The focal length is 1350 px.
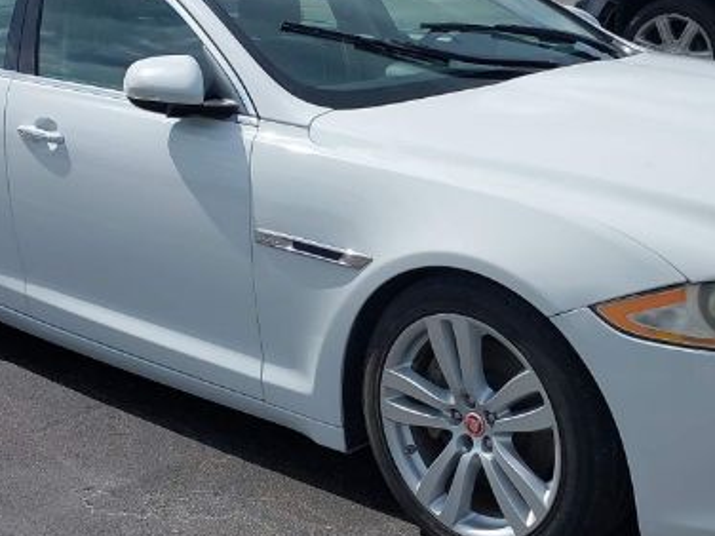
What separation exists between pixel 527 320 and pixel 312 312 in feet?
2.20

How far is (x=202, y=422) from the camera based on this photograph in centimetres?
427

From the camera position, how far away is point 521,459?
10.3 feet

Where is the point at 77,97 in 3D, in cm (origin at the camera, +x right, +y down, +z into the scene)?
(-86, -52, 415)

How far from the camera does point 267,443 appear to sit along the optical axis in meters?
4.09

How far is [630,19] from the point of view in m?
8.97

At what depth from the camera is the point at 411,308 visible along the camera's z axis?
3.22m

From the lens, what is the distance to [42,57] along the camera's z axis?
4.37 meters

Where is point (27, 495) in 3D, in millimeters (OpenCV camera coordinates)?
(-923, 636, 3836)

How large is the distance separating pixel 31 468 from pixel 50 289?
60cm

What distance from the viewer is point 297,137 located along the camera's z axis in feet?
11.5

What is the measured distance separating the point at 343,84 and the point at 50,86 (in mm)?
1076

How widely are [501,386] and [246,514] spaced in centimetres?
89

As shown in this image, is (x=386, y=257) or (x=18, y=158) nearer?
(x=386, y=257)

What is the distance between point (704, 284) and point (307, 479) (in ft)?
4.80

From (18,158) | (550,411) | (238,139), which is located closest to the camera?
(550,411)

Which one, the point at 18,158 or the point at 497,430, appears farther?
the point at 18,158

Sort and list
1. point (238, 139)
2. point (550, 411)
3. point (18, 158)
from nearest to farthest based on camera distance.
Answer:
point (550, 411)
point (238, 139)
point (18, 158)

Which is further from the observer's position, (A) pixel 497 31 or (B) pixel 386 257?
(A) pixel 497 31

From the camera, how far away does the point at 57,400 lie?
453cm

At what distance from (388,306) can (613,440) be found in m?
0.66

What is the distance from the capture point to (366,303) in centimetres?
332

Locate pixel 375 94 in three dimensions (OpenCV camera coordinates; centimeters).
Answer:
(5, -47, 367)
